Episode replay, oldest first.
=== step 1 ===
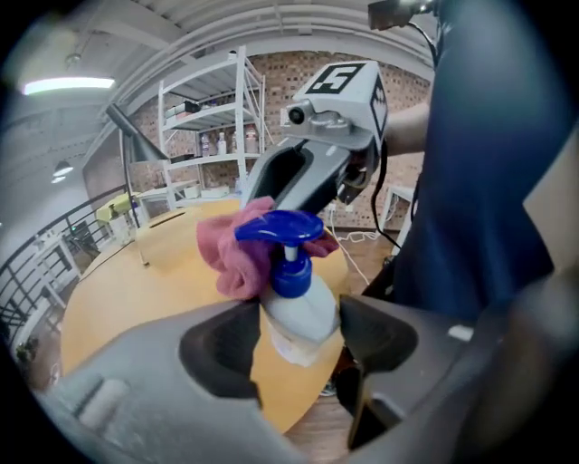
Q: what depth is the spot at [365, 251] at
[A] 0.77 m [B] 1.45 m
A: [B]
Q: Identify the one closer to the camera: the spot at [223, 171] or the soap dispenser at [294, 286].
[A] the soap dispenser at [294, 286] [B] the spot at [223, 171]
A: [A]
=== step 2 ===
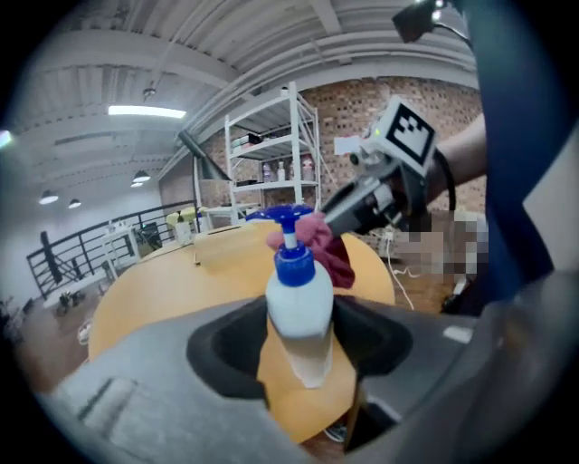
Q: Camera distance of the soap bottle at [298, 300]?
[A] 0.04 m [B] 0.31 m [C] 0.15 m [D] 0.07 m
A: [D]
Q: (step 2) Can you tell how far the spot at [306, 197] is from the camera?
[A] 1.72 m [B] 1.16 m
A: [A]
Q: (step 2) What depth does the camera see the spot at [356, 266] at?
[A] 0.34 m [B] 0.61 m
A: [A]
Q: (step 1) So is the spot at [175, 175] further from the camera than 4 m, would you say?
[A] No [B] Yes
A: [A]
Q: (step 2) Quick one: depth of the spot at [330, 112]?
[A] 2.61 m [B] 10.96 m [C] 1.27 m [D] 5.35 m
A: [C]
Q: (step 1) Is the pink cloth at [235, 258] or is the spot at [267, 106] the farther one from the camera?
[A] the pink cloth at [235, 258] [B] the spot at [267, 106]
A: [B]
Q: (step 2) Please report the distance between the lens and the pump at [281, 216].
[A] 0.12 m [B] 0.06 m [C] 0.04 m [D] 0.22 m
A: [B]
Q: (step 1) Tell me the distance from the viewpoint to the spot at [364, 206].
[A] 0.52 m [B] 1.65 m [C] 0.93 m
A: [B]
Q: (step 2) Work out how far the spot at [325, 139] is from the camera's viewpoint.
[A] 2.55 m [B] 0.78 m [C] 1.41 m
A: [C]
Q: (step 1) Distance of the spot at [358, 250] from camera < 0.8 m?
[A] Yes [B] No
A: [B]
